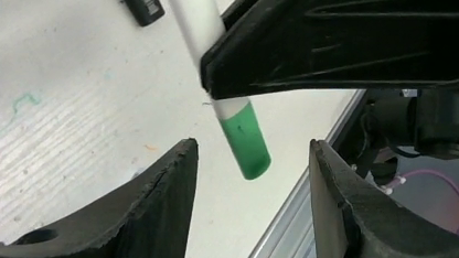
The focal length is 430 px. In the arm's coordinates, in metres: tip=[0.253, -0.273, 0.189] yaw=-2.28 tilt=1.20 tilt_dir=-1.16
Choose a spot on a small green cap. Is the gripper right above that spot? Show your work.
Small green cap: at (243, 131)
Spot straight below the gripper: (249, 144)
Offset right in the image ≈ -0.004 m
Offset up in the image ≈ 0.005 m
Image right, in the arm's axes = (cos(yaw), sin(yaw)) = (cos(-2.28), sin(-2.28)) = (-0.651, -0.759)
Image up, in the arm's axes = (-sin(yaw), cos(yaw)) = (0.759, -0.651)
Move = offset right × image right + offset up × image up = -0.004 × (-0.651, -0.759) + 0.005 × (0.759, -0.651) = (0.006, 0.000) m
New position = tip + move = (0.253, -0.273) + (0.006, 0.000) = (0.259, -0.273) m
Distance to move = √(0.006² + 0.000²) = 0.006 m
Lined up (within 0.02 m)? 0.006 < 0.02, so yes
